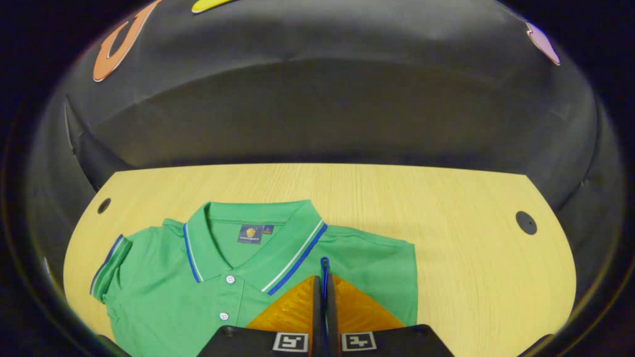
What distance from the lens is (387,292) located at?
15.1 cm

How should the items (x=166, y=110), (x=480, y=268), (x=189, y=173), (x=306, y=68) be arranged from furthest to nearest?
(x=189, y=173) → (x=166, y=110) → (x=306, y=68) → (x=480, y=268)

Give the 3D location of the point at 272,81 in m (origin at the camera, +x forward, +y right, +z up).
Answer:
(0.250, -0.065, 0.158)

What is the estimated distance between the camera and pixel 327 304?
0.305 ft

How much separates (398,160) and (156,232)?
1.380ft

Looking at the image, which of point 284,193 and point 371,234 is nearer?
point 371,234

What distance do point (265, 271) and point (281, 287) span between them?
0.95 inches

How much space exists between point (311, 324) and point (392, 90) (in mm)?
303

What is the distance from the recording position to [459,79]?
208 mm

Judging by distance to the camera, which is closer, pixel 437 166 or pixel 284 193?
pixel 284 193

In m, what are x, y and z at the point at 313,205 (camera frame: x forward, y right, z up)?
(0.260, -0.005, -0.040)

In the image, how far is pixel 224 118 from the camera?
11.55 inches

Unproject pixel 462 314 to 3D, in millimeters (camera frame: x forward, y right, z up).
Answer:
(114, 148, -151)

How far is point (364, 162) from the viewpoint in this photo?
1.133 ft

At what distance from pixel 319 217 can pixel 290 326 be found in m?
0.162

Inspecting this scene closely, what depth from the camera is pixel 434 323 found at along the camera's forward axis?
116 millimetres

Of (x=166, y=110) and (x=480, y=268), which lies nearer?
(x=480, y=268)

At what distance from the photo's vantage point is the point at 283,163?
0.344 meters

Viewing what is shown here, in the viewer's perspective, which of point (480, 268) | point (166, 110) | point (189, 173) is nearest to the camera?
point (480, 268)

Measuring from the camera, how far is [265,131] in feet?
1.024

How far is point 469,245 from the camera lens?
182 millimetres

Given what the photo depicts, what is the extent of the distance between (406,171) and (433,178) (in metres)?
0.048

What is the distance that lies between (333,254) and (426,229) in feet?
0.398
